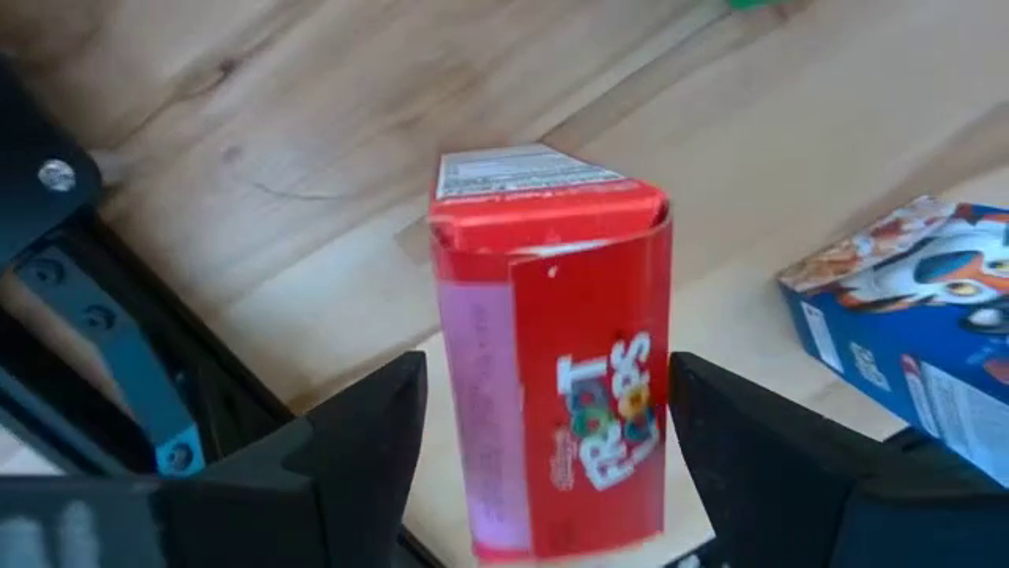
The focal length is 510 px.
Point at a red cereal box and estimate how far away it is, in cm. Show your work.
Pixel: (552, 363)
Opposite edges: (451, 360), (667, 342)
Size in the image = √((667 − 451)² + (360 − 342)²) = 217 px
Physical size ≈ 3.8 cm
Distance = focal length × physical size ÷ size in the image = 510 × 3.8 ÷ 217 = 8.9 cm
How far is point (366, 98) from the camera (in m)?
0.179
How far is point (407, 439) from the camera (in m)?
0.089
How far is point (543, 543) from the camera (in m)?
0.100
